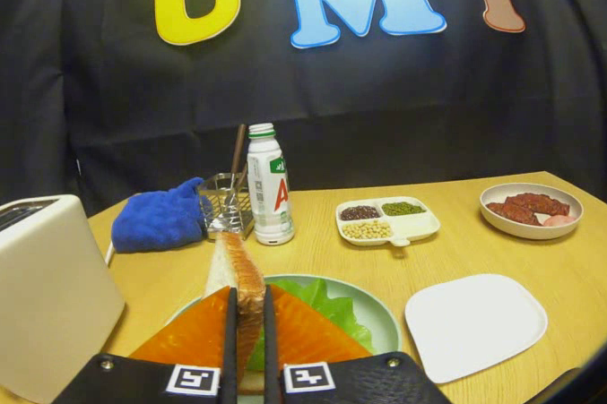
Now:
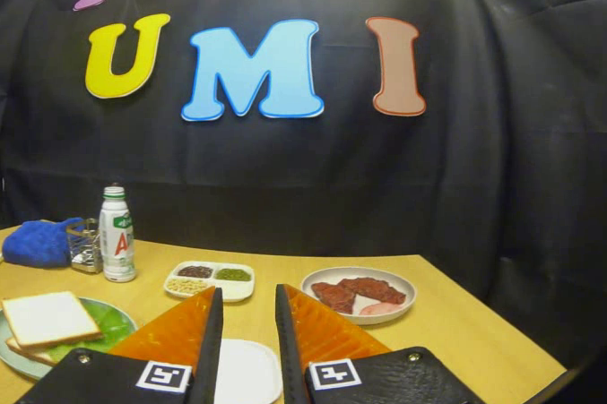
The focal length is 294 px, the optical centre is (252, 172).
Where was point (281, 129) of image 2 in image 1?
[408, 46]
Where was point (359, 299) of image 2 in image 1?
[535, 214]
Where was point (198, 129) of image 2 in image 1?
[315, 56]
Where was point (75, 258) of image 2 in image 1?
[212, 226]
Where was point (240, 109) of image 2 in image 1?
[360, 30]
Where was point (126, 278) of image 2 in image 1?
[288, 236]
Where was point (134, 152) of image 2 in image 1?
[241, 94]
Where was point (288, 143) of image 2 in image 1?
[419, 60]
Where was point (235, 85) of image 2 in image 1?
[345, 7]
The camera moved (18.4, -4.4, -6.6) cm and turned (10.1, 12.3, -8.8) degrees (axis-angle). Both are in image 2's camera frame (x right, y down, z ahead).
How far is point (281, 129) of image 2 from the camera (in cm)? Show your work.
Same point in image 1: (408, 46)
Lens distortion: too large to triangulate
Estimated depth ≈ 69.7 cm
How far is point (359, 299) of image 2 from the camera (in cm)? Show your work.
Same point in image 1: (535, 214)
Lens distortion: too large to triangulate
Estimated depth ≈ 42.1 cm
